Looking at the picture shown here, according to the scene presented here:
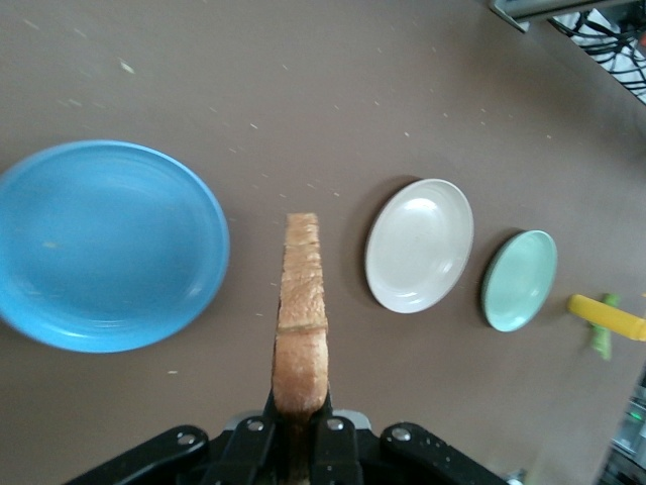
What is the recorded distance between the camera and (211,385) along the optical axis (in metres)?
0.47

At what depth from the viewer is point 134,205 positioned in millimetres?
366

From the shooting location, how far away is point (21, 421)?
0.38 meters

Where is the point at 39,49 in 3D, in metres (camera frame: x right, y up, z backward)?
(-0.226, 0.156, -0.307)

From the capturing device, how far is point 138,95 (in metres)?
0.35

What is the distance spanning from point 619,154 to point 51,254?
39.69 inches

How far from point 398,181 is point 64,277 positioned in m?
0.40

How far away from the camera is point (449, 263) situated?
616mm

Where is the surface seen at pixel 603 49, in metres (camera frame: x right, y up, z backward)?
(0.482, 0.344, -0.676)

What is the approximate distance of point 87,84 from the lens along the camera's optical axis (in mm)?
328

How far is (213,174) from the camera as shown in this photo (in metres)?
0.40

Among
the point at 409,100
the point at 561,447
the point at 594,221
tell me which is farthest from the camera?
the point at 561,447

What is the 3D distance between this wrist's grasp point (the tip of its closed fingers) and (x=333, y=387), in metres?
0.44

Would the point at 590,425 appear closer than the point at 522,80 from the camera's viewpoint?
No

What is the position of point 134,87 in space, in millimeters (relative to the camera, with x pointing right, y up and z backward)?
(-171, 142, -347)

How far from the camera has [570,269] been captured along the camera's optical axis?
0.86 meters

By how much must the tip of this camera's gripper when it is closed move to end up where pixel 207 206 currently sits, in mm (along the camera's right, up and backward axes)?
(-108, 102, -224)

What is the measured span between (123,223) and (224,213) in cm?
9.9

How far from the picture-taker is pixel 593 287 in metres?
0.94

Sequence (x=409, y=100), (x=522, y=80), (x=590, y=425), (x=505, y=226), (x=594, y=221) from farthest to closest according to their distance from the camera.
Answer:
1. (x=590, y=425)
2. (x=594, y=221)
3. (x=505, y=226)
4. (x=522, y=80)
5. (x=409, y=100)

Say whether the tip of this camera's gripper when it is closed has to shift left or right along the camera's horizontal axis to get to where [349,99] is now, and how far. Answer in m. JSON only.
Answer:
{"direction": "right", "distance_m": 0.038}

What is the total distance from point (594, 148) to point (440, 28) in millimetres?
474

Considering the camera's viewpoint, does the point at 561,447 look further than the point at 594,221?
Yes

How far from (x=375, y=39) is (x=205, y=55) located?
0.20 metres

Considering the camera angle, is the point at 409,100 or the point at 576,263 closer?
the point at 409,100

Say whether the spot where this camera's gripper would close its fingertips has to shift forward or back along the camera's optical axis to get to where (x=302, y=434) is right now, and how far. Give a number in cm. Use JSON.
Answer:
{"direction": "back", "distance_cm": 4.4}

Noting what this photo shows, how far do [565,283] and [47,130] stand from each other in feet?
3.13
